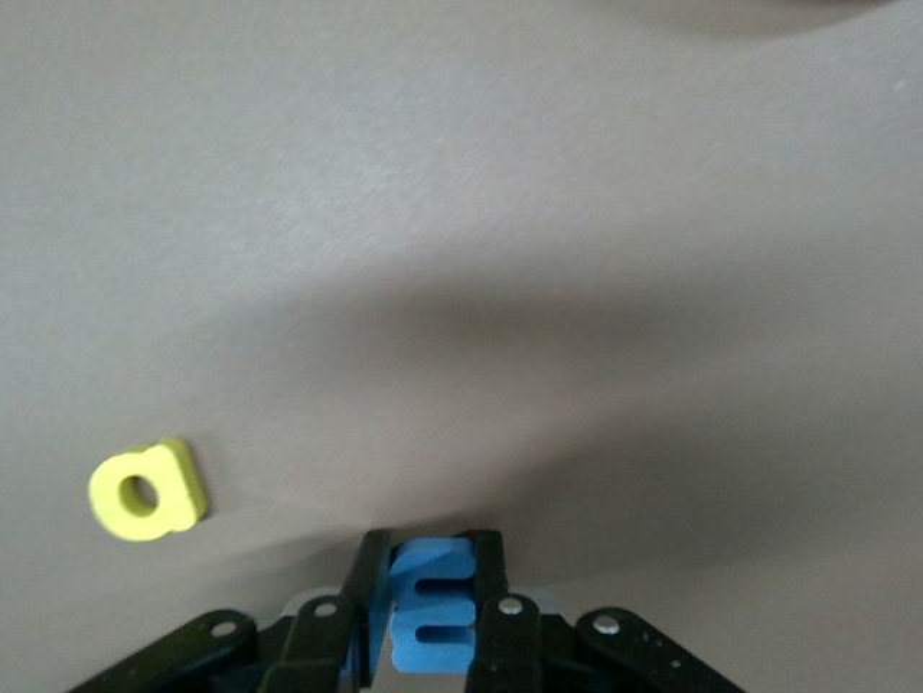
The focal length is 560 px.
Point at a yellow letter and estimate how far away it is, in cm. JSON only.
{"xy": [165, 465], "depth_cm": 14.7}
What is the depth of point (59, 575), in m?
0.158
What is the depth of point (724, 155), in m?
0.145
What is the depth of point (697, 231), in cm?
14.8
